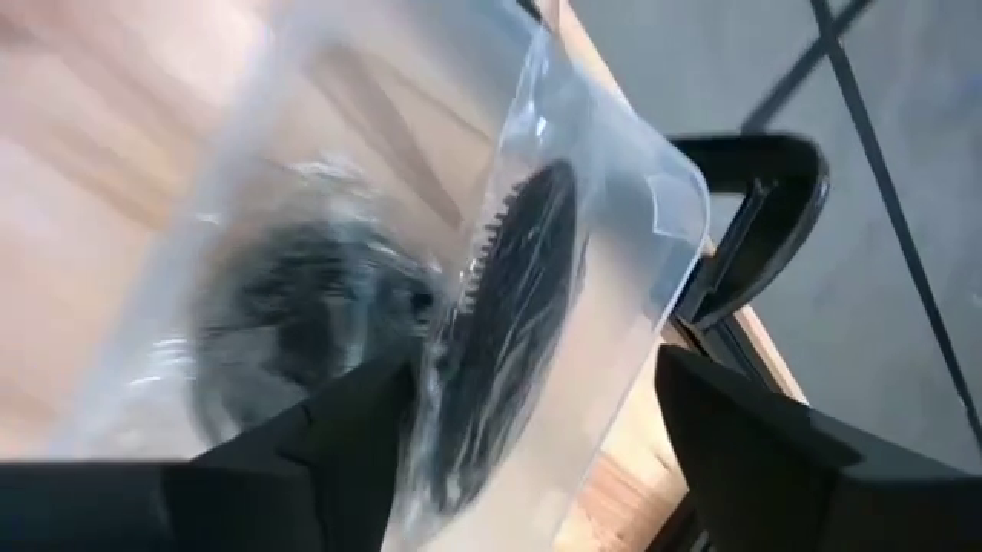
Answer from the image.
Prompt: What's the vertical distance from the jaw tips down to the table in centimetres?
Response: The drop is 8.8 cm.

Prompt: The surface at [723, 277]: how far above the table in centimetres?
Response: Its height is 3.3 cm.

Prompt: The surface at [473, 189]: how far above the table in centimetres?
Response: It's 0.0 cm up.

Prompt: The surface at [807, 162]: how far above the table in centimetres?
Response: Its height is 4.0 cm.

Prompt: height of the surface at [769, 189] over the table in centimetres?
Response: It's 3.2 cm up.

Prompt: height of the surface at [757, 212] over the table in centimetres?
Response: Its height is 3.3 cm.

